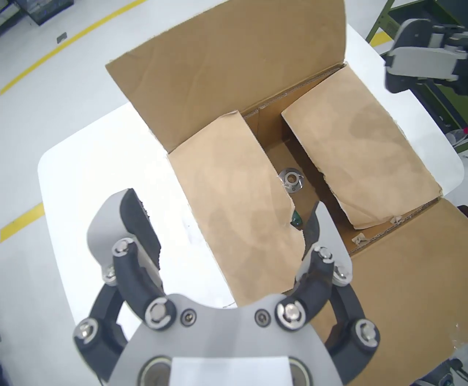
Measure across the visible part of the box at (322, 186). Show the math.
Actual size ≈ 30.3 cm
Edge pixels: (211, 250), (404, 140)
Size in the image = √((404 - 211)² + (250 - 140)²) = 222 px
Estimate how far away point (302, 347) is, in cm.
5.3
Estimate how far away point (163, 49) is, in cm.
18.1
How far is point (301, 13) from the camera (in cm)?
19.6
